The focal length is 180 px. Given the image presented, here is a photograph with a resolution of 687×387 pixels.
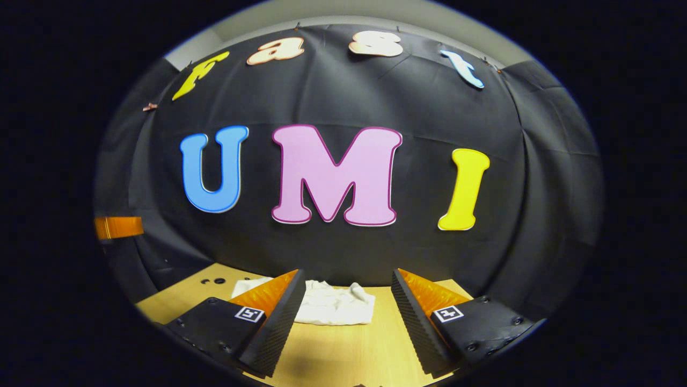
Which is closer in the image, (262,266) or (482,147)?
(482,147)

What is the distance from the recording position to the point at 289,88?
1.358 ft

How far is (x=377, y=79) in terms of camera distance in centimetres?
41.1

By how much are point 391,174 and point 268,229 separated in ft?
1.416

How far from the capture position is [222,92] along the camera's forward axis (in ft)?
1.249

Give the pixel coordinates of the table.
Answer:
[343,350]

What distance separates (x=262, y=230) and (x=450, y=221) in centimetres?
63.0

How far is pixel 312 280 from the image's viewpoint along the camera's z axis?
0.596 meters

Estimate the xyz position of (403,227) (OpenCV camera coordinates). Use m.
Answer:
(0.183, 0.102, 0.502)

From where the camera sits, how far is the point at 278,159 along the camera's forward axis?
0.466 meters

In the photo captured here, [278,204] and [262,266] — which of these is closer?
[278,204]

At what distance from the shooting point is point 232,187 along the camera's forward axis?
1.494 feet

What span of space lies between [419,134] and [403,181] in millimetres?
175

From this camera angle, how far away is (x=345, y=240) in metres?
0.521

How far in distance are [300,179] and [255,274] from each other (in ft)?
1.853

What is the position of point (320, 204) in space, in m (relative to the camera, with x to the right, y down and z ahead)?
(-0.068, 0.022, 0.486)

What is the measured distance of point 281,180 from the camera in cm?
47.1
